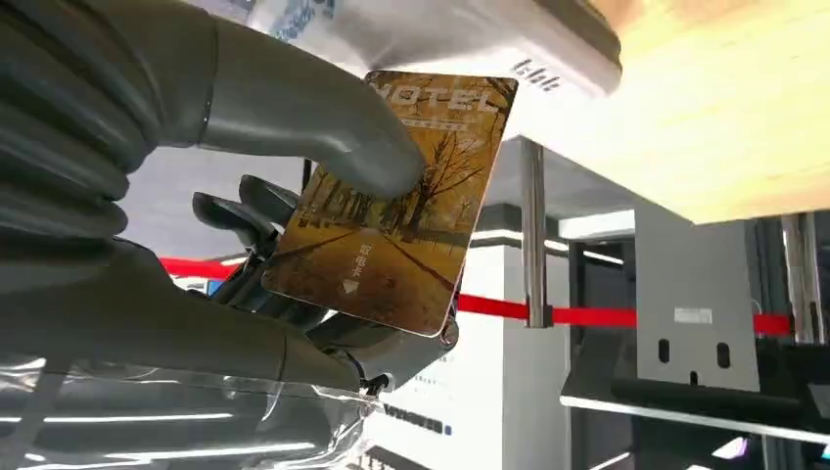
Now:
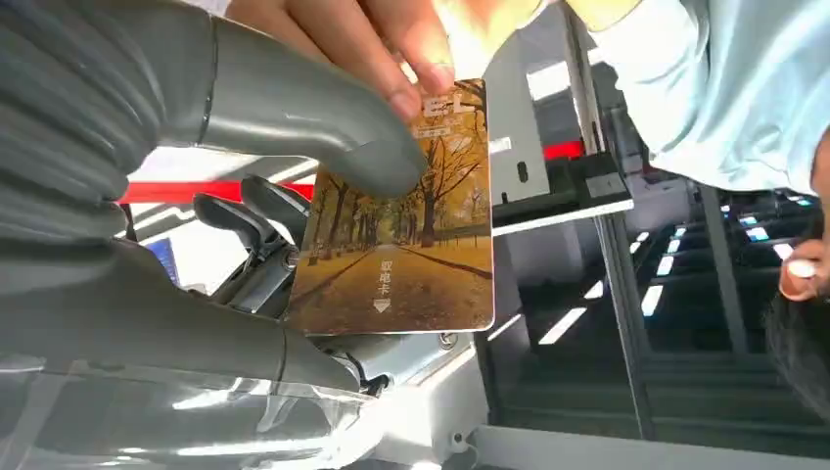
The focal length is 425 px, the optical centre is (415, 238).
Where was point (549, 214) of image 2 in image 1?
[756, 420]
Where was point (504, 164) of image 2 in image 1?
[700, 340]
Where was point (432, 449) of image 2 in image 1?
out of view
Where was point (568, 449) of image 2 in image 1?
out of view
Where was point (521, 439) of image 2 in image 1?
out of view
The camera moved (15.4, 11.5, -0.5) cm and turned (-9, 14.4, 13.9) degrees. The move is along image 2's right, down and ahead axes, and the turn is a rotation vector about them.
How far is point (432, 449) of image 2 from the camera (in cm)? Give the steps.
Match in image 1: out of view, so can't triangulate
Depth ≈ 315.7 cm
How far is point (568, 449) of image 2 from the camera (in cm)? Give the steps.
Match in image 1: out of view, so can't triangulate
Depth ≈ 304.6 cm
